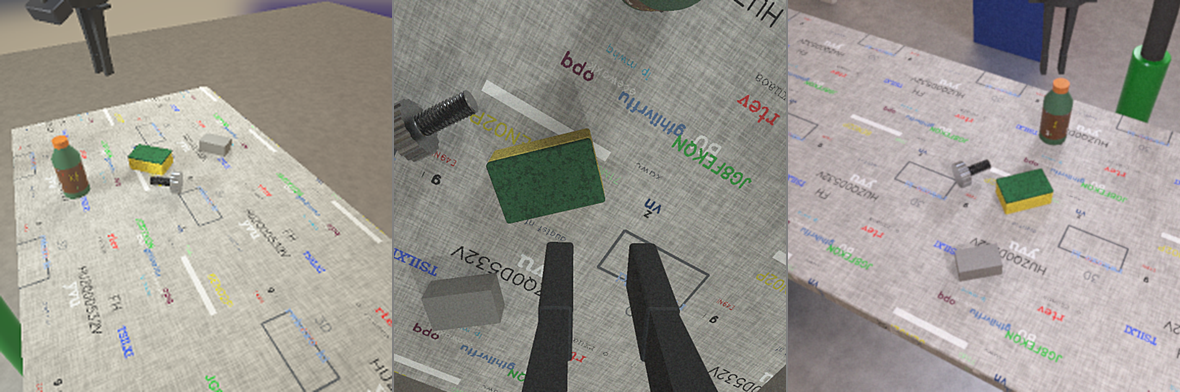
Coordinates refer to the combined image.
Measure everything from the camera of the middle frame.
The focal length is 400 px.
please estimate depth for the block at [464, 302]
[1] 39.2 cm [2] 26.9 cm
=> [1] 39.2 cm
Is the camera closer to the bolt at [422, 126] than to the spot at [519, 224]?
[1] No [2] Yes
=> [2] Yes
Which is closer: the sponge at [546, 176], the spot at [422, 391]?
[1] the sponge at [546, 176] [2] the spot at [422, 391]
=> [1] the sponge at [546, 176]
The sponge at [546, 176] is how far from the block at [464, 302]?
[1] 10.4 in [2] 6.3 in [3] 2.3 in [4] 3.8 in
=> [2] 6.3 in
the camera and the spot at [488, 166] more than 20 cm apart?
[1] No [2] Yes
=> [2] Yes
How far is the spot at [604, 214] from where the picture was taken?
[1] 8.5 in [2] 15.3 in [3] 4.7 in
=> [2] 15.3 in
